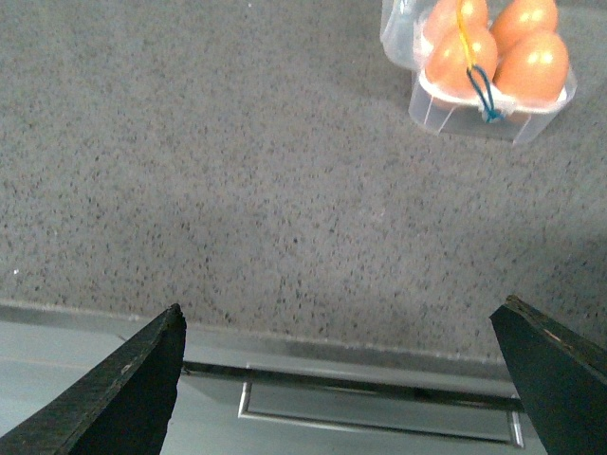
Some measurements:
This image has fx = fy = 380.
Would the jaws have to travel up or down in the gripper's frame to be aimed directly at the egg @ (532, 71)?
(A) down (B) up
(B) up

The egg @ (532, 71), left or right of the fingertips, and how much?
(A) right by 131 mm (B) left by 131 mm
(A) right by 131 mm

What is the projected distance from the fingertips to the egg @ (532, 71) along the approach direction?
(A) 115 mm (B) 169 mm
(B) 169 mm

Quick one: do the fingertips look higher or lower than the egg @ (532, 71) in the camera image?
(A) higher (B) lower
(B) lower

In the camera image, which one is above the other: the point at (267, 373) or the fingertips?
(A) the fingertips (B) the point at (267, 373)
(A) the fingertips

